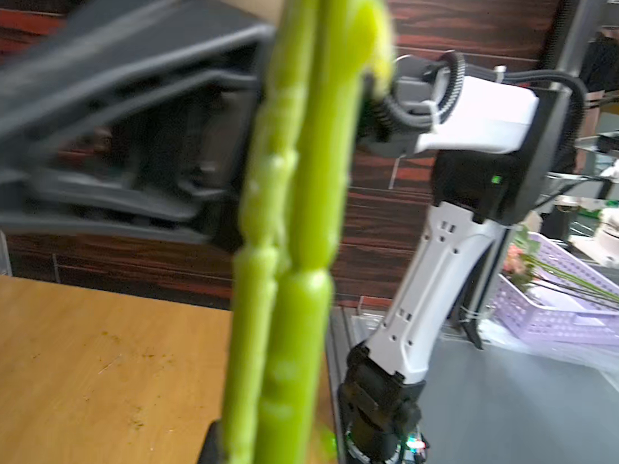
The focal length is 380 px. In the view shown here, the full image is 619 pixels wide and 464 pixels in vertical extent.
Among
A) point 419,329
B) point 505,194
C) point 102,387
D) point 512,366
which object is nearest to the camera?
point 505,194

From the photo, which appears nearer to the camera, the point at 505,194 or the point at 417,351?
the point at 505,194

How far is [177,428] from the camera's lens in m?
0.51

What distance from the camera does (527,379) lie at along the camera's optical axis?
0.77 metres

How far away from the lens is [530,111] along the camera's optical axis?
0.37m

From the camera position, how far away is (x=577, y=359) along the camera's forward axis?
842 mm

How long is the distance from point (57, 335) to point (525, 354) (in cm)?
86.9

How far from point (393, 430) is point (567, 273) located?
630mm

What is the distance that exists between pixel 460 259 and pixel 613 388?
553 millimetres

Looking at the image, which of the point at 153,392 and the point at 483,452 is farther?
the point at 483,452

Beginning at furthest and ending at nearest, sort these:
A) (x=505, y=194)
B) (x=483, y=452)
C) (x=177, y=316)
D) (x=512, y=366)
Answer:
(x=512, y=366) > (x=177, y=316) > (x=483, y=452) > (x=505, y=194)

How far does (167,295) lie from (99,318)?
151mm

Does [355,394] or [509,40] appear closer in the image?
[355,394]

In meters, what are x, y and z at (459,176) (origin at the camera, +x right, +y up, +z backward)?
(0.151, 0.056, -0.440)

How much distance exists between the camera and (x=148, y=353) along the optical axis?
601 mm

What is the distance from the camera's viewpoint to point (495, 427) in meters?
0.65

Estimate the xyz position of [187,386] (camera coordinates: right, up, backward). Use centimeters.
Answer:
(-19.1, -22.5, -56.7)

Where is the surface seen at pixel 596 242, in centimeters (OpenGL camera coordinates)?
(67.5, -2.0, -108.1)

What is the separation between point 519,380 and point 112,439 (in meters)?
0.68

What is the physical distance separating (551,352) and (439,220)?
1.808 ft

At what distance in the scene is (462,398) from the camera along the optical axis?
0.69 meters

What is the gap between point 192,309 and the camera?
28.46 inches

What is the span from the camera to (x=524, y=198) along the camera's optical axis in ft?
1.32
